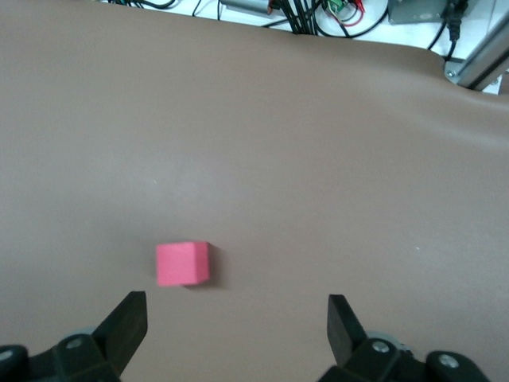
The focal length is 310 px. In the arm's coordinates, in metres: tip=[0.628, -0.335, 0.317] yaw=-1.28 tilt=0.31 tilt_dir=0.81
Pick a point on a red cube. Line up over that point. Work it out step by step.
Red cube: at (183, 263)
Where the gripper would land: (284, 270)
Offset right in the image ≈ -0.139 m
Offset up in the image ≈ 0.014 m
Image right, in the arm's axes = (cos(yaw), sin(yaw)) = (cos(-1.28), sin(-1.28)) = (0.287, -0.958)
Image up, in the arm's axes = (-sin(yaw), cos(yaw)) = (0.958, 0.287)
Move = offset right * image right + offset up * image up = -0.139 * (0.287, -0.958) + 0.014 * (0.958, 0.287) = (-0.026, 0.137) m
Goal = tip + move = (0.628, -0.335) + (-0.026, 0.137) = (0.602, -0.198) m
Distance to move = sqrt((-0.026)^2 + 0.137^2) = 0.139 m
Lined up before moving (within 0.02 m)? 0.139 >= 0.02, so no
